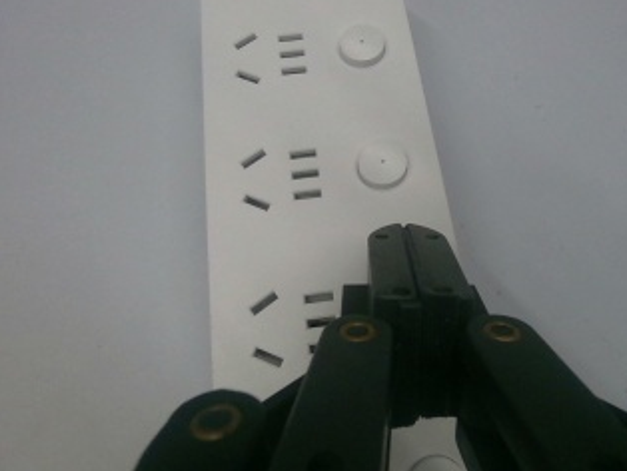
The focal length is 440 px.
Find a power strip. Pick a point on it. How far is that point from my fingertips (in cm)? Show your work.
Where the fingertips would meet: pixel (391, 258), depth ≈ 11.2 cm
Power strip: pixel (324, 166), depth ≈ 12.2 cm
Forward = object depth - fingertip depth = 12.2 - 11.2 = 1.0 cm
Right of the fingertips ≈ -1.8 cm
Down from the fingertips ≈ -2.5 cm
Distance = √(forward² + right² + down²) = √(1.0² + (-1.8)² + (-2.5)²) = 3.2 cm
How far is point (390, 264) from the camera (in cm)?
7.9
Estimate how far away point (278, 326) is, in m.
0.11
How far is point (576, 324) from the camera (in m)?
0.14
